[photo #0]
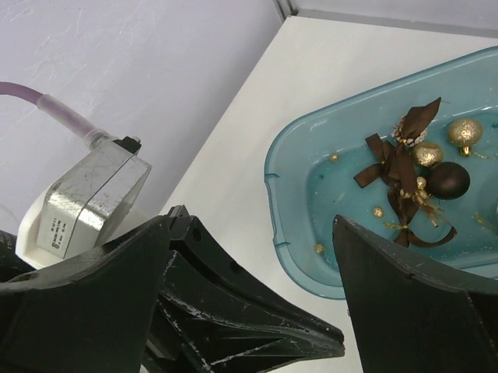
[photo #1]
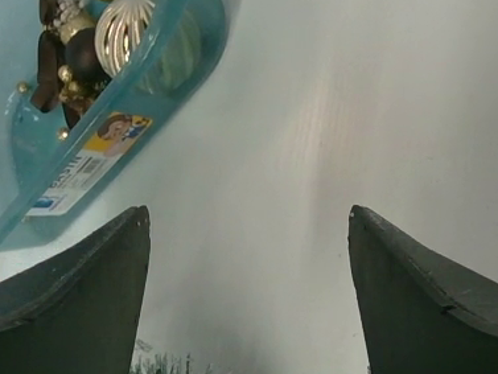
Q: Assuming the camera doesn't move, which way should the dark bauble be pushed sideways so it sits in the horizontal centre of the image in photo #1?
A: Right.
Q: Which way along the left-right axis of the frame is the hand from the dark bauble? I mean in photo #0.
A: Left.
